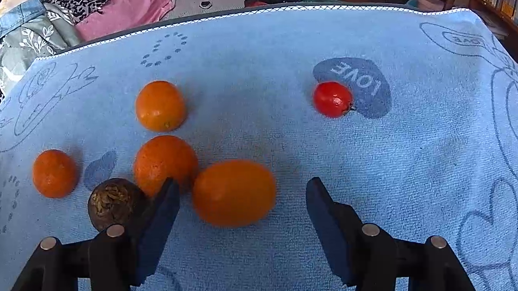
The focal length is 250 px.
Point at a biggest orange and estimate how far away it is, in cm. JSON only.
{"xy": [234, 192], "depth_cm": 11.3}
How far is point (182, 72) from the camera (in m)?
0.231
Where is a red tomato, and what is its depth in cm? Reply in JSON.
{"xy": [332, 99], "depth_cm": 15.3}
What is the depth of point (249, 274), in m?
0.108
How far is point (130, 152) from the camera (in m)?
0.171
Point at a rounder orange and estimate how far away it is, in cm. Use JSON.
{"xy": [164, 164], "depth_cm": 12.2}
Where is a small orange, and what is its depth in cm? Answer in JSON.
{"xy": [54, 172], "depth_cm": 13.7}
